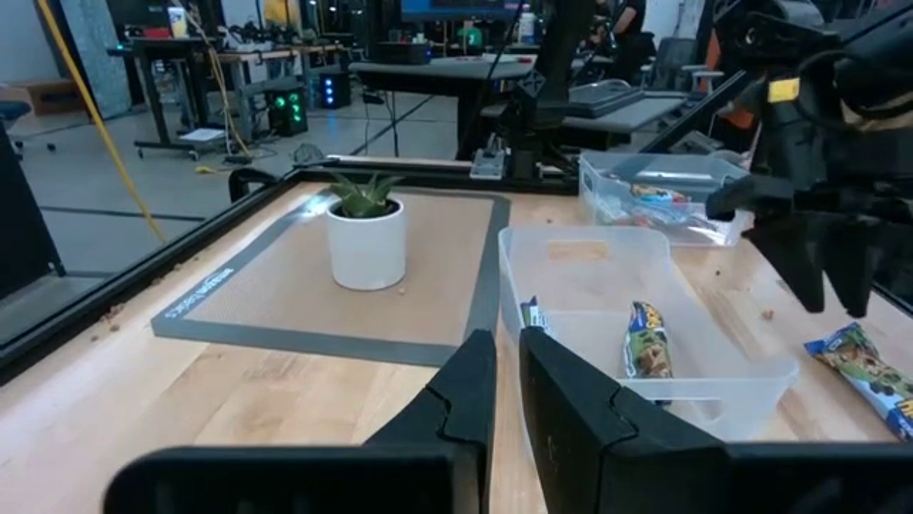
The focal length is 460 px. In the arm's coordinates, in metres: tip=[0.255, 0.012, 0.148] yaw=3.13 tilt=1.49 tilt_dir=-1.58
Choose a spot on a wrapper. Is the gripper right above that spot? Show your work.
Wrapper: at (845, 350)
Going straight down, the gripper lands: below the image
Error right in the image: about 0.283 m
Error up in the image: about 0.196 m
Image right, in the arm's axes = (cos(yaw), sin(yaw)) = (cos(3.13), sin(3.13)) = (-1.000, 0.012)
Image up, in the arm's axes = (-sin(yaw), cos(yaw)) = (-0.012, -1.000)
Move = error right * image right + error up * image up = 0.283 * (-1.000, 0.012) + 0.196 * (-0.012, -1.000) = (-0.285, -0.193) m
Goal = tip + move = (0.255, 0.012) + (-0.285, -0.193) = (-0.030, -0.181) m
Distance to move = sqrt((-0.285)^2 + (-0.193)^2) = 0.344 m
Lined up (within 0.02 m)? 0.344 >= 0.02, so no
